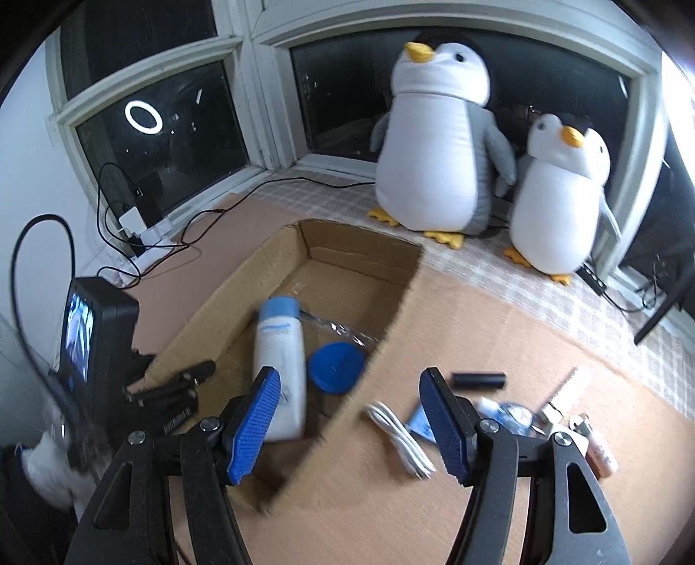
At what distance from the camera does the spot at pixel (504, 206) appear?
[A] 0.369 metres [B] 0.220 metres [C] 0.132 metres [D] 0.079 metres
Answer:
A
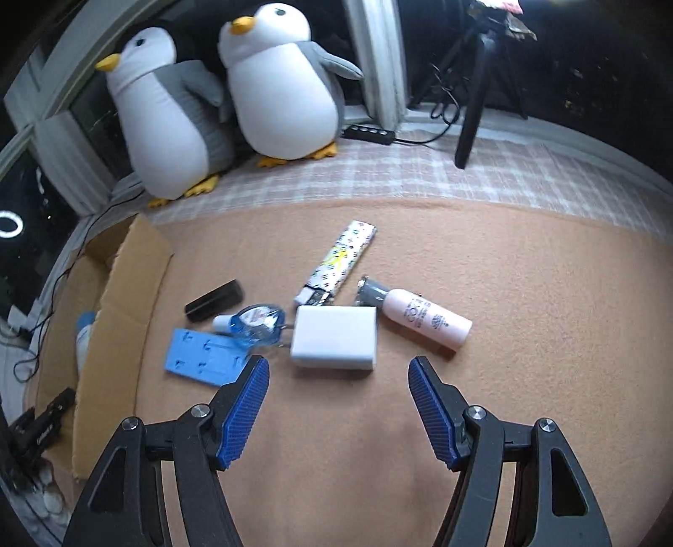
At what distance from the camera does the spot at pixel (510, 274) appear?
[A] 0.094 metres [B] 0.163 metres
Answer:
B
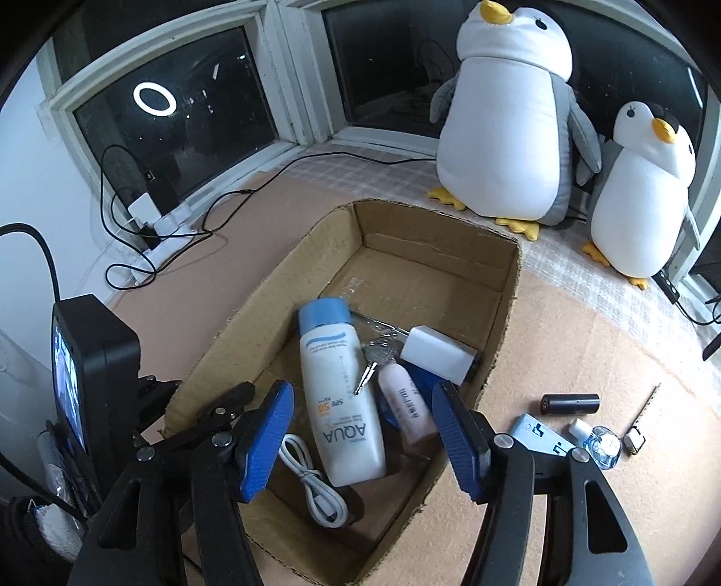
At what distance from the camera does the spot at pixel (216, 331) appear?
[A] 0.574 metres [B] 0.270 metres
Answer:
B
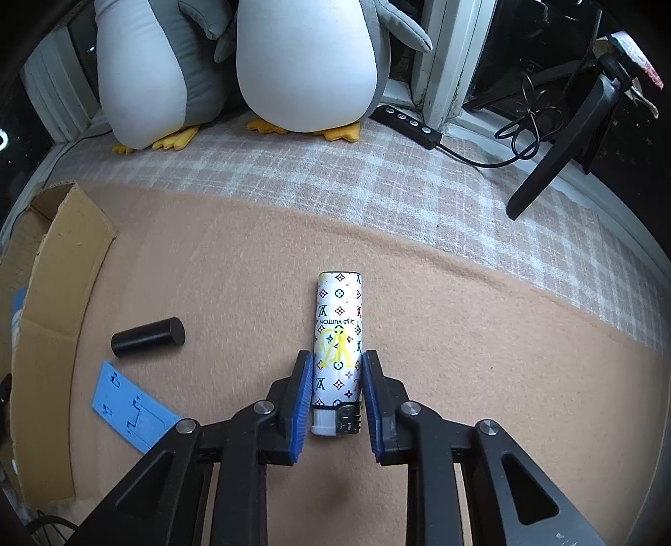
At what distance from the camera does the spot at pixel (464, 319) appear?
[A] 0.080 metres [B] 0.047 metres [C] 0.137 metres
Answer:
C
